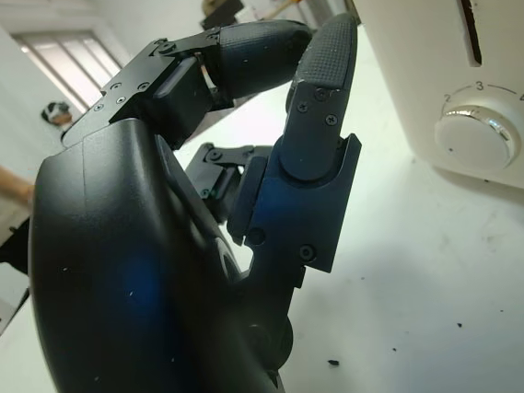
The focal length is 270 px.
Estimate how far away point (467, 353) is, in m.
0.102
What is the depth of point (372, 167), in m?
0.204
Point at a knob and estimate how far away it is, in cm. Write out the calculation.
Position in the image: (474, 134)
Endpoints: (458, 162), (496, 112)
Span in pixels = sqrt((496 - 458)**2 + (162 - 112)**2) = 63 px
Real span ~ 2.4 cm
Depth = focal length * real span / span in pixels = 270 * 2.4 / 63 = 10.3 cm
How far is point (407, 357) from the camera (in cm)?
11.3
